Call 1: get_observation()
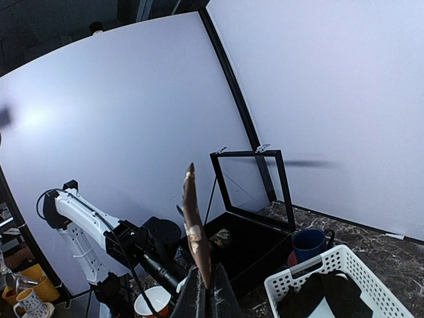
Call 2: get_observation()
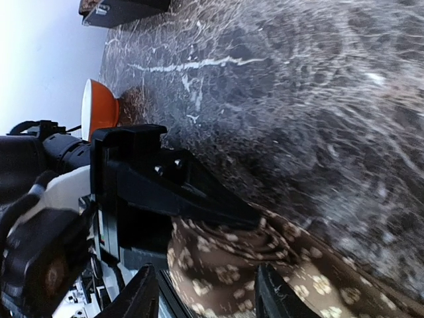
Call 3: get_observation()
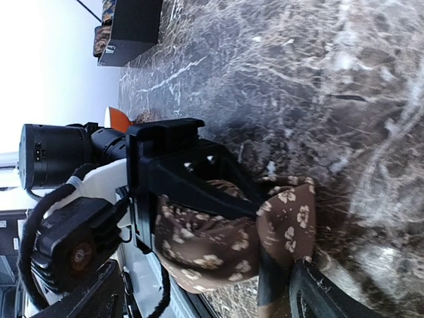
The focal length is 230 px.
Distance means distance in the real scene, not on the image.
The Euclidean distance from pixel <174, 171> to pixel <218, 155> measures 4 centimetres.
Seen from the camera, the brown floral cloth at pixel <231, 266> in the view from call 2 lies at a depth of 10 centimetres.
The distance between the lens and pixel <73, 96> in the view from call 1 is 70 centimetres.
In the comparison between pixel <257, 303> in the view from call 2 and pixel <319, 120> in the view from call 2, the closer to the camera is pixel <257, 303> in the view from call 2.
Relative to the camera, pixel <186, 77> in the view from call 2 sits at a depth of 20 centimetres.
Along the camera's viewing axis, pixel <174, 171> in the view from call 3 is 12 centimetres out.
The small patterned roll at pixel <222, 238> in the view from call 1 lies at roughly 71 centimetres from the camera.
